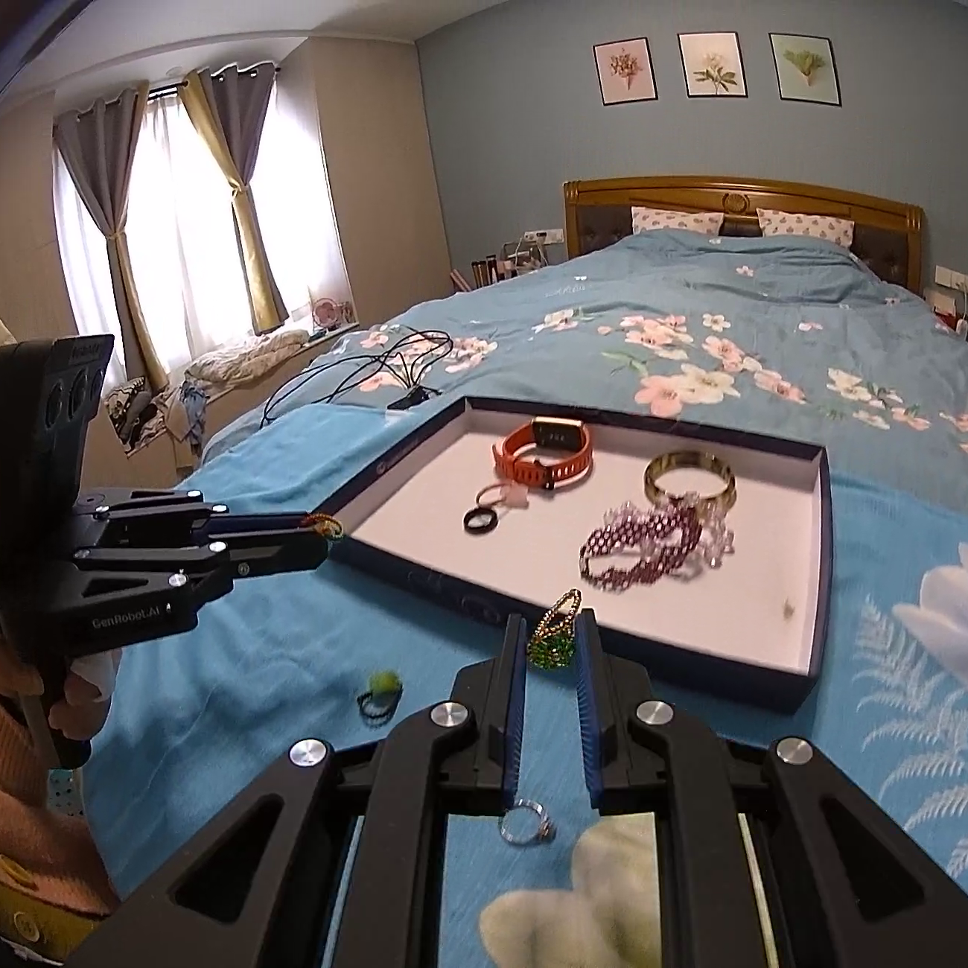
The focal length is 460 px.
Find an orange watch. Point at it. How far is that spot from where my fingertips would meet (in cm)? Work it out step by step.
Where the fingertips would meet: pixel (550, 641), depth: about 12.9 cm
Orange watch: pixel (546, 432), depth: about 34.4 cm
Forward = object depth - fingertip depth = 34.4 - 12.9 = 21.5 cm
Right of the fingertips: about -0.2 cm
Down from the fingertips: about -10.0 cm
Straight-line distance = sqrt(forward^2 + right^2 + down^2) = sqrt(21.5^2 + (-0.2)^2 + (-10.0)^2) = 23.7 cm
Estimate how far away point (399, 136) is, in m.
1.934
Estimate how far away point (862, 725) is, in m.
0.149
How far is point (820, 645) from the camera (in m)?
0.155
